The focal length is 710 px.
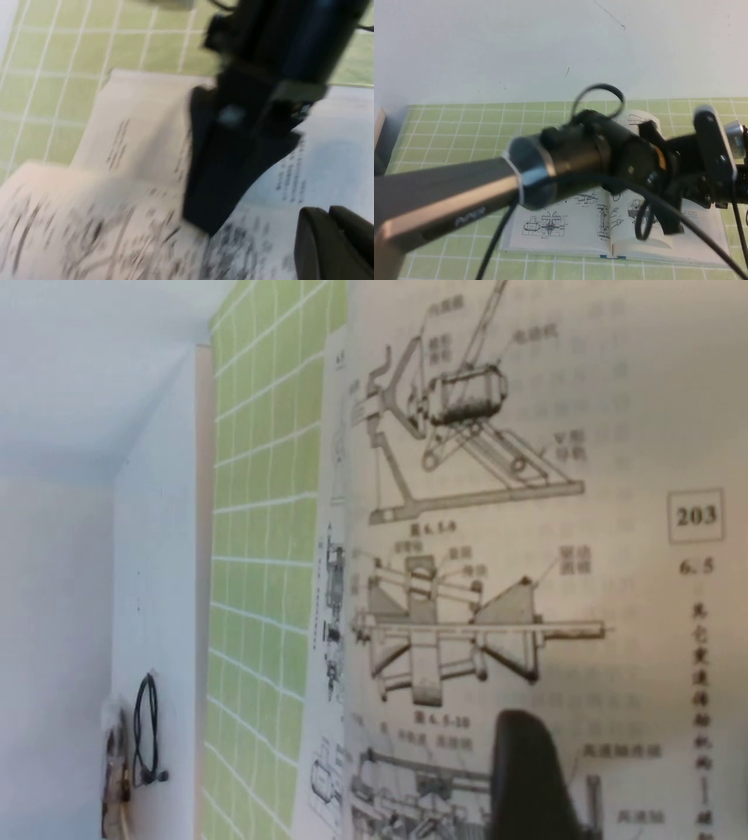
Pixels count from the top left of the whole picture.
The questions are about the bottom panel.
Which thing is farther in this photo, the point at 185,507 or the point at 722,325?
the point at 185,507

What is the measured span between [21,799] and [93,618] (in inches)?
11.69

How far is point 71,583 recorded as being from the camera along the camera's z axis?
3.748 feet

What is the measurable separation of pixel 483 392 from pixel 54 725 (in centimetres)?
113.1

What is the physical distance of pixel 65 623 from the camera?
113.7 cm

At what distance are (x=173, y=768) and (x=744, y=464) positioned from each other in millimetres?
686

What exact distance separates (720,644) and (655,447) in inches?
1.68

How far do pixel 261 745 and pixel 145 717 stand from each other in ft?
1.56

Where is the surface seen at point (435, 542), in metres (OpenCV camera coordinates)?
(0.016, -0.008, 0.177)

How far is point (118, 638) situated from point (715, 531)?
1064mm

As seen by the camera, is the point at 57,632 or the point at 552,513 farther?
the point at 57,632

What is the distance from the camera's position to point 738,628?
0.14m

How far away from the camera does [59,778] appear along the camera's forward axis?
1.14m

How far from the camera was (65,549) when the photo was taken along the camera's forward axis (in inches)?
44.75

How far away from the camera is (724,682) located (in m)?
0.14

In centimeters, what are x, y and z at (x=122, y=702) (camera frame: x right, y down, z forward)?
(-36.6, 18.6, 104.6)

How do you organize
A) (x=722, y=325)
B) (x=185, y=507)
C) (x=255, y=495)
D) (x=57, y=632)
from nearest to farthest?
(x=722, y=325) < (x=255, y=495) < (x=185, y=507) < (x=57, y=632)

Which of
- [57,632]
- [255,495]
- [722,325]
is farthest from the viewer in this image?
[57,632]

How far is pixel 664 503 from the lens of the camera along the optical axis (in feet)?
0.49

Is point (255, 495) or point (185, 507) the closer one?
point (255, 495)

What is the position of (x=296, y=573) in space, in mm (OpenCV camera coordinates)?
(-42, -1, 398)

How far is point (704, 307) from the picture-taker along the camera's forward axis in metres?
0.15

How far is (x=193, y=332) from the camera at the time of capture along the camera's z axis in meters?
0.58
